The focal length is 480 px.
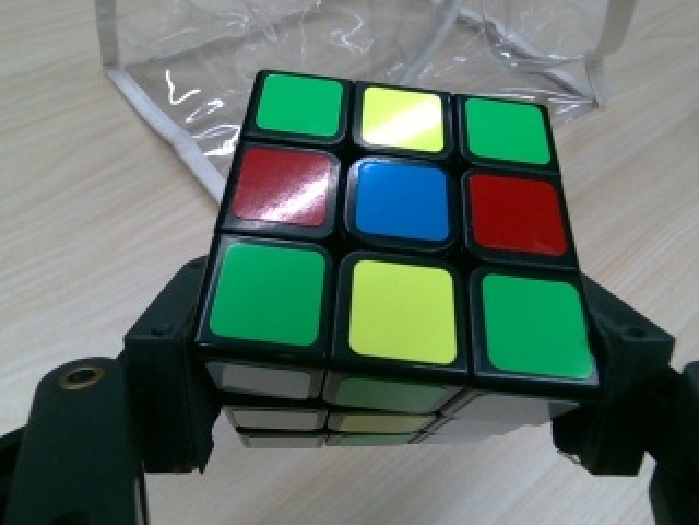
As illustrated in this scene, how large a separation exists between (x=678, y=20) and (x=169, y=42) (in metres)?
0.401

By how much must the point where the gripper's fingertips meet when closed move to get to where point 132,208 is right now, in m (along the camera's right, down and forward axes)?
(-0.115, -0.035, 0.122)

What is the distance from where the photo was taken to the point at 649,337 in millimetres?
69

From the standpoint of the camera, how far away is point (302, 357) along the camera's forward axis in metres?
0.064

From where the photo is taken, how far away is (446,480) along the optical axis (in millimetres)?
179

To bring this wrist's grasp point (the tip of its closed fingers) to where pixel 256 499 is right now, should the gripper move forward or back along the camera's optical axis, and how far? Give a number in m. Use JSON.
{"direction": "forward", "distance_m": 0.055}

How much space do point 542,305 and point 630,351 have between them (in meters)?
0.013

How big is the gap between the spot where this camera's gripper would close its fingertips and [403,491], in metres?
0.099

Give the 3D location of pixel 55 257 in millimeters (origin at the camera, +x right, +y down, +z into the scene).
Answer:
(-138, -3, 216)

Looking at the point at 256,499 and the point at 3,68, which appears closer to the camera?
the point at 256,499

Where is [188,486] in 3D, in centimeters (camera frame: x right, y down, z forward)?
(-5.8, 8.1, 16.9)

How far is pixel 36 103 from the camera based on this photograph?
27.4cm

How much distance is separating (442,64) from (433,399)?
0.306m

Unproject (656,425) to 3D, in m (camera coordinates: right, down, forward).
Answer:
(0.044, 0.023, 0.068)

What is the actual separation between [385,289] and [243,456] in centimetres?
13.5

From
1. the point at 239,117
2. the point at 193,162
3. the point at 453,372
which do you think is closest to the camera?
the point at 453,372

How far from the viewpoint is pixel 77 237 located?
0.223m

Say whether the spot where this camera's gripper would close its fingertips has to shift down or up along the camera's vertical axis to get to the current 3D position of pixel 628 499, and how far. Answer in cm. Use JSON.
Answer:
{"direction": "down", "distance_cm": 8.2}

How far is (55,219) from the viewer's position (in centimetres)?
22.8

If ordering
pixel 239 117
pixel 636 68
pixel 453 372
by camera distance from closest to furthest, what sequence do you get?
pixel 453 372
pixel 239 117
pixel 636 68

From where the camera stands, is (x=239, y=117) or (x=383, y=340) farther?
(x=239, y=117)

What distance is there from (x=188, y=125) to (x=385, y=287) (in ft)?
0.784

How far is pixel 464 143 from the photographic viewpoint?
8.6cm

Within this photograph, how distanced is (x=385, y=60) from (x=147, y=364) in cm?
30.6

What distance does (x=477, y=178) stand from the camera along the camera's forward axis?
0.082 m

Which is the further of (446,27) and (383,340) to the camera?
(446,27)

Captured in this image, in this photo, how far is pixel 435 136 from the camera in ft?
0.283
